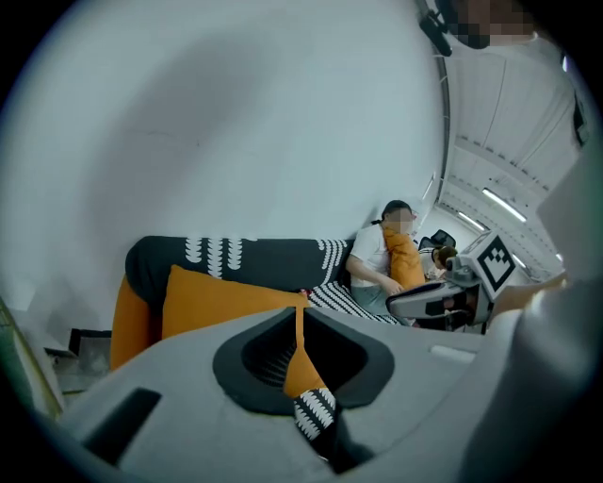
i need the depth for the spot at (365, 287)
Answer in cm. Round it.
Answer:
90 cm
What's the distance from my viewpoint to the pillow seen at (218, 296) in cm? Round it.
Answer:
34 cm
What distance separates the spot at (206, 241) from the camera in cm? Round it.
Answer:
40 cm
